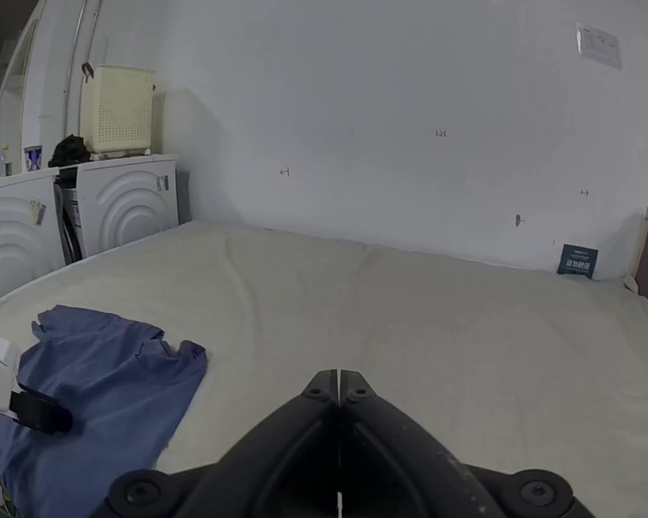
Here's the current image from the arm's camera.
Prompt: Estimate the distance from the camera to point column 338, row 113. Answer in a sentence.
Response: The camera sees point column 338, row 113 at a depth of 1047 millimetres.

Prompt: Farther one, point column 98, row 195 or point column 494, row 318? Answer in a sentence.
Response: In this photo, of point column 98, row 195 and point column 494, row 318, the more distant one is point column 98, row 195.

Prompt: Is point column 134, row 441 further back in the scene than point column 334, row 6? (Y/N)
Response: N

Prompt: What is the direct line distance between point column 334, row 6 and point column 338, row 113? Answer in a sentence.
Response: In the real scene, point column 334, row 6 and point column 338, row 113 are separated by 511 millimetres, point to point.

